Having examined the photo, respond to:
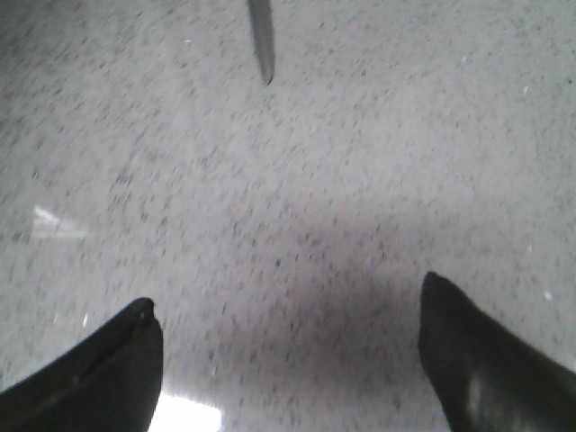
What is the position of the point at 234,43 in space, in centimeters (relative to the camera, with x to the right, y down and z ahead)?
(-3.4, -10.9, 30.1)

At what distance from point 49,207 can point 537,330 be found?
295 millimetres

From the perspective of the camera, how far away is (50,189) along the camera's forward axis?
0.260 m

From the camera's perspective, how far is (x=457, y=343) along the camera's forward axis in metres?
0.095

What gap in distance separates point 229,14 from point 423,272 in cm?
21.4

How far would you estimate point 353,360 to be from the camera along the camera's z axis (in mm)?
250

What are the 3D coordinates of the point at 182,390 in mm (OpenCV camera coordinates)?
(-55, 98, 237)

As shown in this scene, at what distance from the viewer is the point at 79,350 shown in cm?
8.7

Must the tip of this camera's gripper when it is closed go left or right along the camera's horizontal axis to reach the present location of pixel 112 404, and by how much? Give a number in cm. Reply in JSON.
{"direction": "left", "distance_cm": 3.7}

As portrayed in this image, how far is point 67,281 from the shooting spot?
9.70 inches

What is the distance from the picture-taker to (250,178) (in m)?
0.275

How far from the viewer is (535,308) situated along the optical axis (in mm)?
270

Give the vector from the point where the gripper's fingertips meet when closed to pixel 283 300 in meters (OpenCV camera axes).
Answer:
(-0.004, 0.023, 0.139)

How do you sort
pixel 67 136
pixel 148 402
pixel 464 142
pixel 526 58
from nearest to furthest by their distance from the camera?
pixel 148 402, pixel 67 136, pixel 464 142, pixel 526 58

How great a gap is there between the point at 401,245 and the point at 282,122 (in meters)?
0.108

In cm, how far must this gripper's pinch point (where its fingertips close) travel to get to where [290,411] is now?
14.6

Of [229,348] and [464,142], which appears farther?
[464,142]

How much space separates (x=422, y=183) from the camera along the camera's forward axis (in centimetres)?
28.6

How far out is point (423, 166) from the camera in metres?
0.289

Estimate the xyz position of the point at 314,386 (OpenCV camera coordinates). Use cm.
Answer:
(1.6, 9.9, 24.5)

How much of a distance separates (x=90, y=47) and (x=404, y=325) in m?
0.261

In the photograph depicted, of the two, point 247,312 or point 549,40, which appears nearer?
point 247,312

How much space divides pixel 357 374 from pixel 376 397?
15 mm

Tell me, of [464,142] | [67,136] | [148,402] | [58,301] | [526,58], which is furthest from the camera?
[526,58]

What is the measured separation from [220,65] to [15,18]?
134 millimetres

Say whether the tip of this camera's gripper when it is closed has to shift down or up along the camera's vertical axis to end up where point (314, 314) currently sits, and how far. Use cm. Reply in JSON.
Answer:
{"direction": "down", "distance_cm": 3.1}

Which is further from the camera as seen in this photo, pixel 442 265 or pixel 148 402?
pixel 442 265
